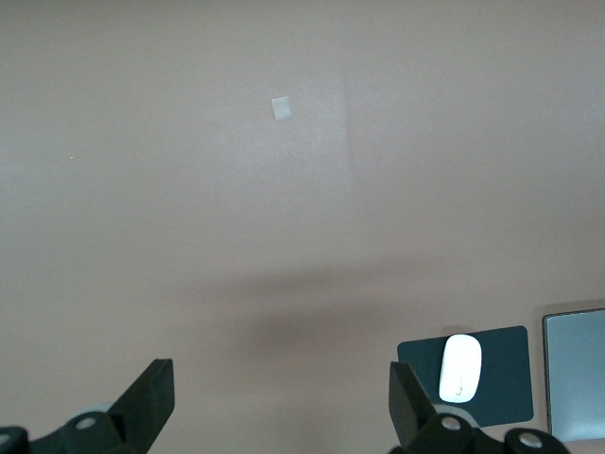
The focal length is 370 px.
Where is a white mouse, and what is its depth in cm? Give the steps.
Position in the image: (460, 367)
Edges: (456, 402), (465, 334)
Apparent span = sqrt((465 - 456)^2 + (402 - 334)^2) = 69 px
Actual span: about 10.9 cm
Depth = focal length * actual span / apparent span = 370 * 10.9 / 69 = 58.4 cm
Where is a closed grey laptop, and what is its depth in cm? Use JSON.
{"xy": [575, 375], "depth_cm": 57.1}
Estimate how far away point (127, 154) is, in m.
0.546
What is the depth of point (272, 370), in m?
0.584
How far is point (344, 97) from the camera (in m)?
0.533
